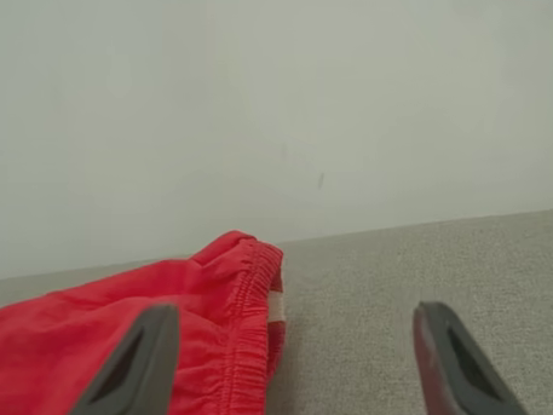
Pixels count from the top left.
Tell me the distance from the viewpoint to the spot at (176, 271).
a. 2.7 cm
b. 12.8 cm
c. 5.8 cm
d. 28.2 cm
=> d. 28.2 cm
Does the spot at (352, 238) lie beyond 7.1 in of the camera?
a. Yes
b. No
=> a. Yes
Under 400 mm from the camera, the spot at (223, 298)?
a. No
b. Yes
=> b. Yes
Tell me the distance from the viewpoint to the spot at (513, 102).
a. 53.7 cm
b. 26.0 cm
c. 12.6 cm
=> a. 53.7 cm
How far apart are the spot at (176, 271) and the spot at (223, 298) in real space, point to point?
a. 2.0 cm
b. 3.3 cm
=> b. 3.3 cm
